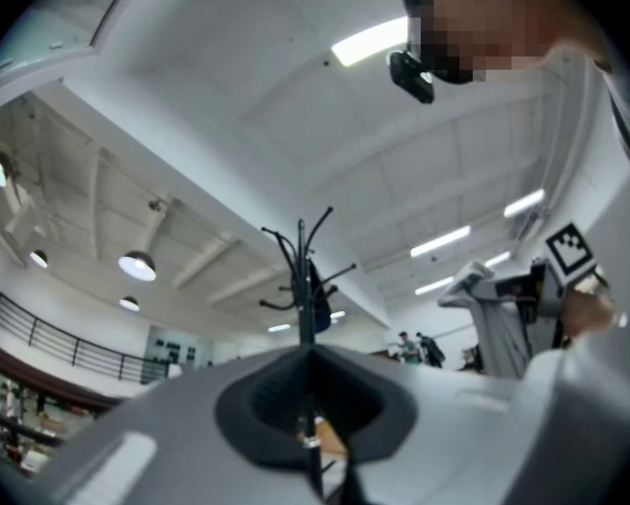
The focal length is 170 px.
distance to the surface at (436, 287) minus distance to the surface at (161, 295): 1.09 m
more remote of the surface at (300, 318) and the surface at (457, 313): the surface at (457, 313)
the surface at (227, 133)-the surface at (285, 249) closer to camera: the surface at (285, 249)
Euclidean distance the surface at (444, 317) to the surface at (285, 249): 6.32 m
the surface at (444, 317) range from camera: 4.51 m
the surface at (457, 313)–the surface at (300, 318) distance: 6.32 m
